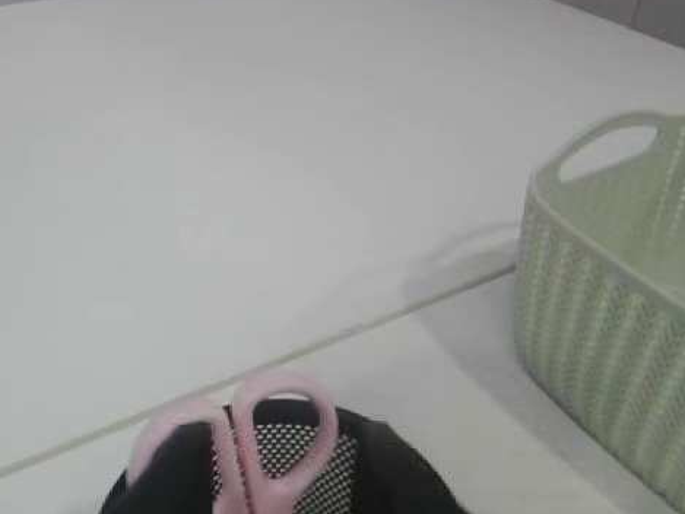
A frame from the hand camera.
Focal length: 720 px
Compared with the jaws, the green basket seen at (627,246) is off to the right.
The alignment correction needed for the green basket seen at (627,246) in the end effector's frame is 182 mm to the right and 44 mm down.
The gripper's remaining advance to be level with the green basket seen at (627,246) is 259 mm.
